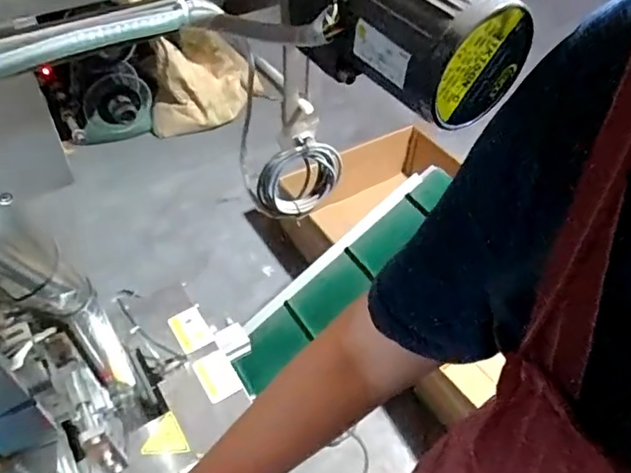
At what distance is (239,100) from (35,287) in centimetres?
157.2

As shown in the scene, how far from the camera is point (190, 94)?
200.6cm

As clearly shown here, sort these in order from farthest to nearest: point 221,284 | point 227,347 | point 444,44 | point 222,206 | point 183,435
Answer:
point 222,206 > point 221,284 > point 227,347 > point 183,435 > point 444,44

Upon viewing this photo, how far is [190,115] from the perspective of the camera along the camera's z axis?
2.02 m

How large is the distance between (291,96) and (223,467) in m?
0.32

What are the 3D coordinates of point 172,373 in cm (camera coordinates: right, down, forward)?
(-26.2, 25.0, 93.4)

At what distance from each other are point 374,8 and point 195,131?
1.89 metres

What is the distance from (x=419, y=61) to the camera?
0.24 meters

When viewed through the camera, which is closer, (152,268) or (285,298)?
(285,298)

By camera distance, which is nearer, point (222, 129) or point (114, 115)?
point (114, 115)

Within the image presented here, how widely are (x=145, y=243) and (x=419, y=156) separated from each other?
0.95m

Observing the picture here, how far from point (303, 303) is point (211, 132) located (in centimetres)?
110.5

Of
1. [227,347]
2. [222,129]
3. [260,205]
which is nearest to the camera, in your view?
[260,205]

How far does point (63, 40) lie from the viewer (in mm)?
281

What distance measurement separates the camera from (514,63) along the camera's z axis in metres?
0.26

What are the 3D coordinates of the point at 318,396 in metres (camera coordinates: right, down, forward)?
(0.003, 0.132, 0.423)

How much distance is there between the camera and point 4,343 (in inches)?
22.25

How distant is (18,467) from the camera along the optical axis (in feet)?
1.64

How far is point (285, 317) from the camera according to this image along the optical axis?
117.1 centimetres

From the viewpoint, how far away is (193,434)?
87.5cm

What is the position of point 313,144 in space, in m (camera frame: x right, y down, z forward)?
(-0.002, -0.085, 0.474)

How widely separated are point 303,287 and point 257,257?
0.49 metres

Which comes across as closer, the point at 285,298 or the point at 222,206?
the point at 285,298
